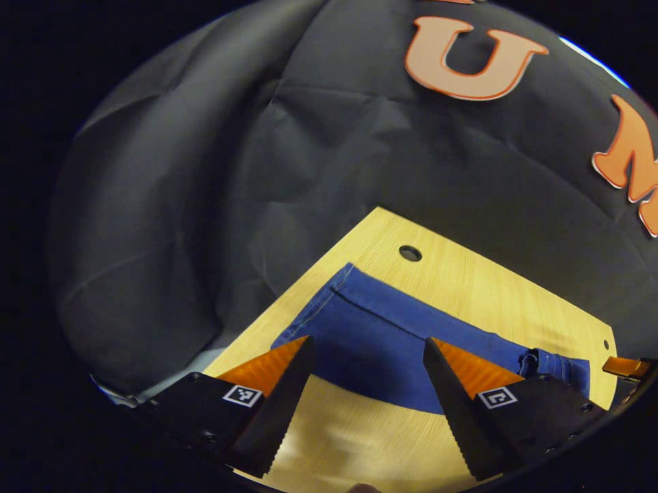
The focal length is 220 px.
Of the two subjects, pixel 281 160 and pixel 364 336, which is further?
pixel 281 160

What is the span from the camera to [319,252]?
69.2 centimetres

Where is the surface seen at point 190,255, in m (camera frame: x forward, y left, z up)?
(0.536, 0.403, -0.027)

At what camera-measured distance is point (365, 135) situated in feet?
1.543

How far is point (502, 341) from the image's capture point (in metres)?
0.269

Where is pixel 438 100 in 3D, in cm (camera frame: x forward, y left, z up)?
(32.6, -21.4, 36.9)

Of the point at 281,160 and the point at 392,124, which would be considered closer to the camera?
the point at 392,124

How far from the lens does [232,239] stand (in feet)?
2.094

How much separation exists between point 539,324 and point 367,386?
47.2 cm

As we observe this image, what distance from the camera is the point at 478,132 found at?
0.320 m

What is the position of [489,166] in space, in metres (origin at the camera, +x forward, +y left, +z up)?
(0.355, -0.343, 0.209)

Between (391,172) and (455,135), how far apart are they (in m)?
0.200

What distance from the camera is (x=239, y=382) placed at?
83 mm

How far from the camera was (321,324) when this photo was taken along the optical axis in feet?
0.931

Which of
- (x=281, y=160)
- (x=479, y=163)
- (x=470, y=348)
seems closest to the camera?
(x=470, y=348)

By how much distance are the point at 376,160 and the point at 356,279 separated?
0.355m

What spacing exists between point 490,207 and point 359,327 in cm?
43.8

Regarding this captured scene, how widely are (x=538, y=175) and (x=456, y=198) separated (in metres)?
0.227

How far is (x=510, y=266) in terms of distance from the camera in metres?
0.461

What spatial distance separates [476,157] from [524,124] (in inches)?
6.10

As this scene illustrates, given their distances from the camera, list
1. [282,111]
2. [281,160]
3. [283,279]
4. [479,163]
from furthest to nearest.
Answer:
[283,279] → [281,160] → [282,111] → [479,163]

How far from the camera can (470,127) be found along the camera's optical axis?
0.324 metres
